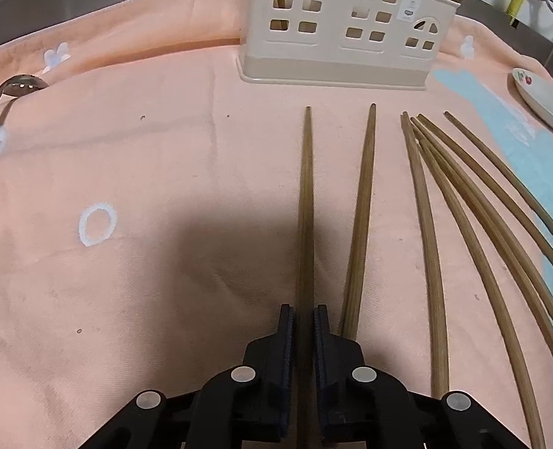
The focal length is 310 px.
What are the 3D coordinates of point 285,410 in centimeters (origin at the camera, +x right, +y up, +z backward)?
(0.1, -4.8, -6.8)

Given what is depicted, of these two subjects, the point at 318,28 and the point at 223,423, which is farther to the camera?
the point at 318,28

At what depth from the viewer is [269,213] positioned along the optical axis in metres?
0.16

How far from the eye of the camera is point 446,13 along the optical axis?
0.650ft

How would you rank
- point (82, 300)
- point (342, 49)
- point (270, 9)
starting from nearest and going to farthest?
point (82, 300) → point (270, 9) → point (342, 49)

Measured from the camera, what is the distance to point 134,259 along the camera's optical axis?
0.442 feet

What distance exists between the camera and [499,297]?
0.444 ft

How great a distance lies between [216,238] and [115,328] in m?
0.06

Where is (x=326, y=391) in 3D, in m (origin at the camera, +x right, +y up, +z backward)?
(0.013, -0.045, -0.072)

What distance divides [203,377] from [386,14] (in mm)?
274

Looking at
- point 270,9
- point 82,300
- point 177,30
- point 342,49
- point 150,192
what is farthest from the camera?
point 177,30

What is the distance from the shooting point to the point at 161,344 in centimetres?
11.3

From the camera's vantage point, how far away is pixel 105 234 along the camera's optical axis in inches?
5.53

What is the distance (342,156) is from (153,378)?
164 millimetres

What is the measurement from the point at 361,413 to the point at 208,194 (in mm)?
129

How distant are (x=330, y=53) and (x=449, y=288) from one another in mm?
201

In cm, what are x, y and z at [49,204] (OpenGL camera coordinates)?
(-13.6, 1.4, -14.6)

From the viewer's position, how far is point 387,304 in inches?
5.26

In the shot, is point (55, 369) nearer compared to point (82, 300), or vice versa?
point (55, 369)

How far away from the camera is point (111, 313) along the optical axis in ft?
0.39

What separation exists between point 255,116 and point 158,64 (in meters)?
0.13

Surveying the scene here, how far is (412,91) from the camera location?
0.874 feet

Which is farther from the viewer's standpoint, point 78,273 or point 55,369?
point 78,273
